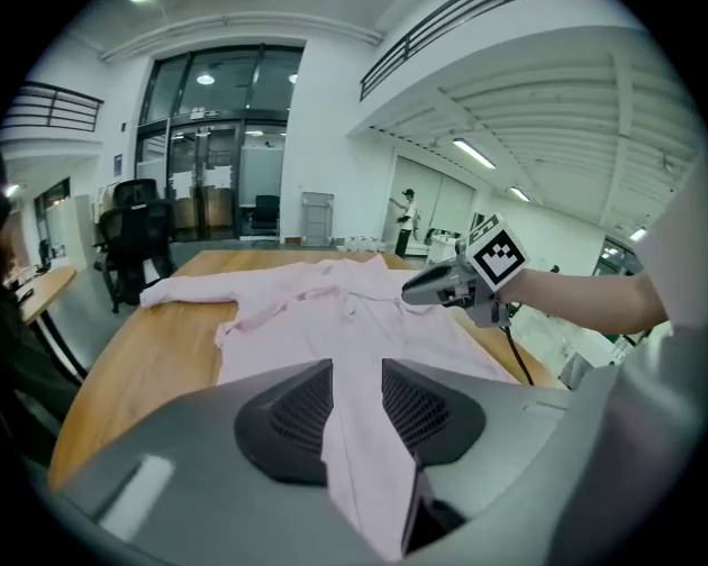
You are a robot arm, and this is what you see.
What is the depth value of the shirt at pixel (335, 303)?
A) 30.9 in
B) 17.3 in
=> B) 17.3 in
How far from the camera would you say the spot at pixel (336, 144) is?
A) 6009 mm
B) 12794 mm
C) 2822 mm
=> C) 2822 mm
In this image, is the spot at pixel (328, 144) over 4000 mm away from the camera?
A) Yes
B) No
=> B) No
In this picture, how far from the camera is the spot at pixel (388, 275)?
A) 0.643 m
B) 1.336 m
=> A) 0.643 m
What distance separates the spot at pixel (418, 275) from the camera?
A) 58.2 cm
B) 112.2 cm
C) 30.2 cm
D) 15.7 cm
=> C) 30.2 cm
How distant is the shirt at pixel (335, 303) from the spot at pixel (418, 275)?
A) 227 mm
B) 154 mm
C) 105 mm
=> A) 227 mm
